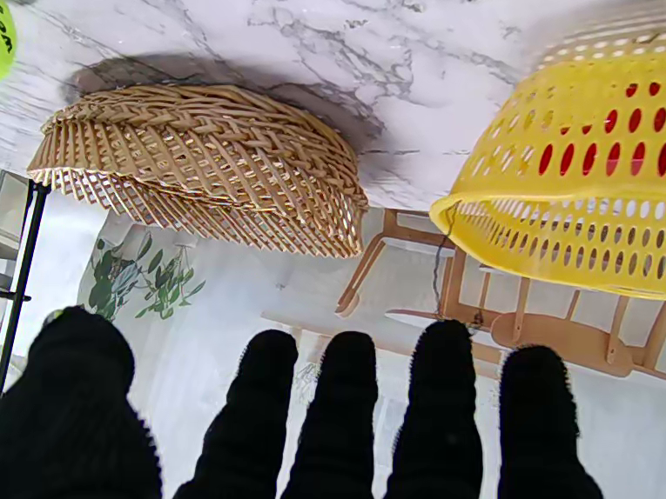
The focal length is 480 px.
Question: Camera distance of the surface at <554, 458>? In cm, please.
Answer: Approximately 10.3 cm.

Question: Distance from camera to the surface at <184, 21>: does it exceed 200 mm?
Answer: Yes.

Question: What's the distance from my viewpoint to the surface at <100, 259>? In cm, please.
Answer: Approximately 111.3 cm.

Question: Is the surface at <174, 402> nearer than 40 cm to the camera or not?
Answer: No.

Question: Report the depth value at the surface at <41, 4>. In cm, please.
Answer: Approximately 26.0 cm.

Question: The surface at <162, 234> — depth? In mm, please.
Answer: Approximately 1033 mm.

